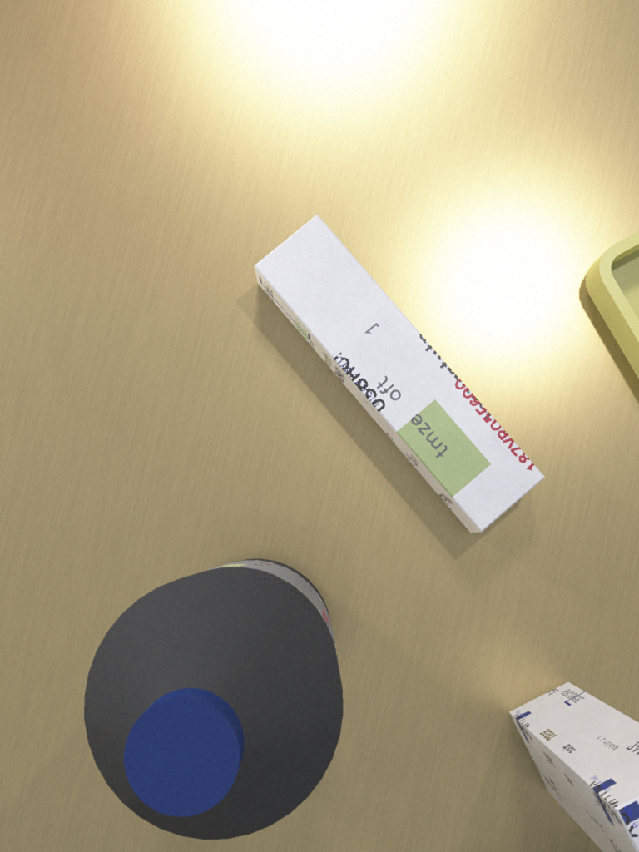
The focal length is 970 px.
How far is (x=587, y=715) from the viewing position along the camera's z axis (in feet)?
1.57

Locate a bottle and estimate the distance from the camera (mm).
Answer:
(217, 700), 264 mm

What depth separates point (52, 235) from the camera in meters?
0.59

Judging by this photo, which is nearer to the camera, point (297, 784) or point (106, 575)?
point (297, 784)

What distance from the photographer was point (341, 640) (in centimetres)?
56.1

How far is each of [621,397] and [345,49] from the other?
271 millimetres

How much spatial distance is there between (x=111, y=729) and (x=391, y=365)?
28.9 centimetres

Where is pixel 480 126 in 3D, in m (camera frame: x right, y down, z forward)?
(0.098, -0.183, 0.596)

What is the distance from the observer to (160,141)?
1.951 ft

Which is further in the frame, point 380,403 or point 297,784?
point 380,403

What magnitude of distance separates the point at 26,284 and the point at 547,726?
387 mm

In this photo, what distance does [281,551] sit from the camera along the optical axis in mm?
567

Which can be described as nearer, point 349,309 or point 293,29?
point 349,309

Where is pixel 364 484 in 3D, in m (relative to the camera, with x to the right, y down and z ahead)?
(0.026, 0.034, 0.571)

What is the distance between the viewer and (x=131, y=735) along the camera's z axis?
0.830ft

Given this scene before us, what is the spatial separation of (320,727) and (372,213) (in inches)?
14.04

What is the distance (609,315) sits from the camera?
1.877 ft

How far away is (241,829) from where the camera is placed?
31.9 centimetres
